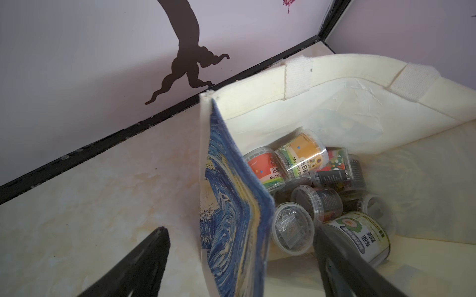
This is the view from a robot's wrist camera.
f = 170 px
What's the left-right separation from the fingertips to the canvas bag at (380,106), in inches?
Measured left/right from the fingertips, the canvas bag sits 7.7 inches right.

In the wrist camera image, does the gripper need to move up or down to point straight at the canvas bag?
In this camera frame, the fingers aim at the canvas bag once they move up.

Going 3 inches along the direction the fingers point: short of the canvas bag still?
yep

